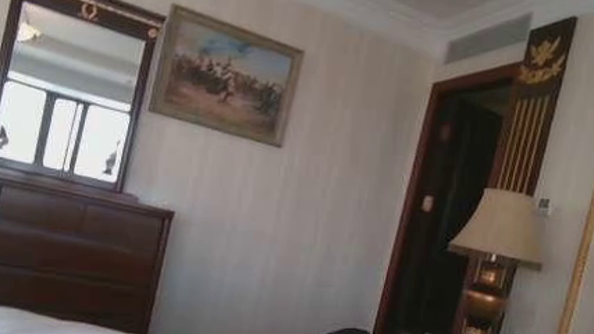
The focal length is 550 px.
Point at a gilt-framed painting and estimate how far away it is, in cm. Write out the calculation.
Position in the image: (226, 77)
Endpoints: (160, 57), (293, 94)
Size in pixels = √((293 - 160)² + (94 - 57)²) = 138 px
Actual size ≈ 79.1 cm
Distance from the camera = focal length · actual size / size in pixels = 550 · 79.1 / 138 = 315.3 cm
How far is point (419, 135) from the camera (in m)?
3.75
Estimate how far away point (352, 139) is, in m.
3.57
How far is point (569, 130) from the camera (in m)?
2.59
